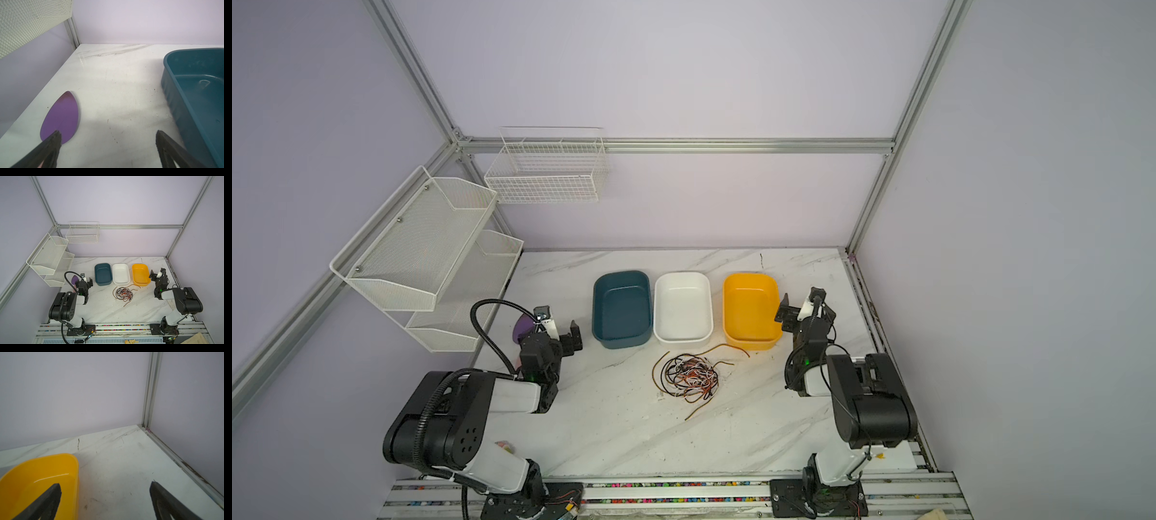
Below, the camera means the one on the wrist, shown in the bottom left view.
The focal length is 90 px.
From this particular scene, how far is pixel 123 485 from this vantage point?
236mm

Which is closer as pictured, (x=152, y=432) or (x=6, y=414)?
(x=6, y=414)

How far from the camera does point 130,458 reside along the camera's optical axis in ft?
1.001

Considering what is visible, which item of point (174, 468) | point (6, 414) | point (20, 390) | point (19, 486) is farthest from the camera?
point (6, 414)

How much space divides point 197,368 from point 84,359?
325 millimetres

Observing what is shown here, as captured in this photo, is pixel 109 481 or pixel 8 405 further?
pixel 8 405

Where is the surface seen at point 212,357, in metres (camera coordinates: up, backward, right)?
(0.162, -0.223, 0.221)

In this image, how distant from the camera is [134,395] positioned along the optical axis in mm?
424

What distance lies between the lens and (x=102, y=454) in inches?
12.50

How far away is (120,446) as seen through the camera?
1.145 feet

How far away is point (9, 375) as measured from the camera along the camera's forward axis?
0.270 m

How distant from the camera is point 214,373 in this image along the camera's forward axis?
0.227 m

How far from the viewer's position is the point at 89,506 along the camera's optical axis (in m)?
0.202

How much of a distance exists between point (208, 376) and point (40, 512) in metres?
0.373

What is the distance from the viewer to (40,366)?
282 millimetres

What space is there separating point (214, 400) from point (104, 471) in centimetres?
31.2

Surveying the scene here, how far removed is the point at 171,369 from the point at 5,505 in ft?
1.786

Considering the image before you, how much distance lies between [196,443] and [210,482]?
0.102 meters

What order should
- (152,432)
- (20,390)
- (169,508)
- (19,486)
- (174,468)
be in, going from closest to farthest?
1. (169,508)
2. (19,486)
3. (174,468)
4. (20,390)
5. (152,432)

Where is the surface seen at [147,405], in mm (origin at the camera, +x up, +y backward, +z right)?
(130, -436, 157)

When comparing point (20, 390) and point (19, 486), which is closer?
point (19, 486)

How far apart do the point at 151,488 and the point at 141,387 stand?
1.336ft

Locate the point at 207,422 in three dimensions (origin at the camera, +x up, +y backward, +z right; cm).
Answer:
(3.2, -26.0, 24.0)
